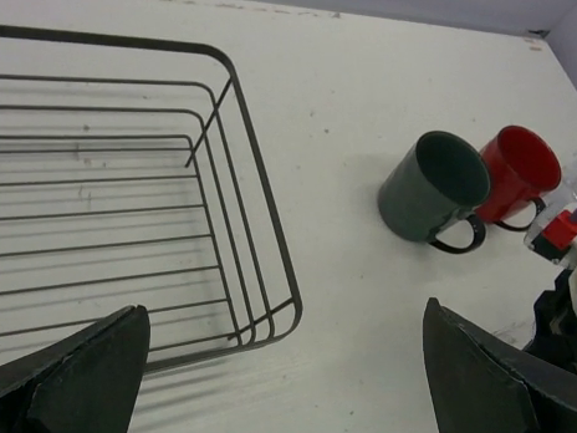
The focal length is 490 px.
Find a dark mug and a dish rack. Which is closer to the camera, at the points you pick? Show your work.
Dark mug: at (433, 202), depth ≈ 46.5 cm
Dish rack: at (85, 179), depth ≈ 42.1 cm
Compare the depths: 42.1 < 46.5
Answer: dish rack
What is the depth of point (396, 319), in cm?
47.7
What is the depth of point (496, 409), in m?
0.09
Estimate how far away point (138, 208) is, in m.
0.42
